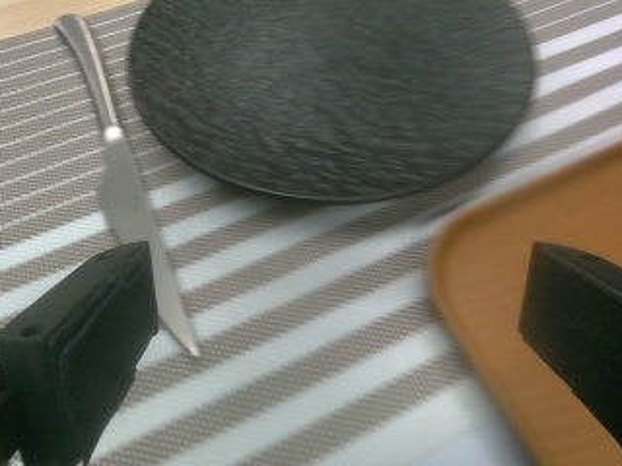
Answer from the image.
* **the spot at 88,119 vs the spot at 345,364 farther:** the spot at 88,119
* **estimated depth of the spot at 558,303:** 9 cm
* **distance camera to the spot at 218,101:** 21 cm
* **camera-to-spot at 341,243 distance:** 19 cm
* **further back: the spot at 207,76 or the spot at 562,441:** the spot at 207,76
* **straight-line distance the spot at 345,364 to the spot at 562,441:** 8 cm
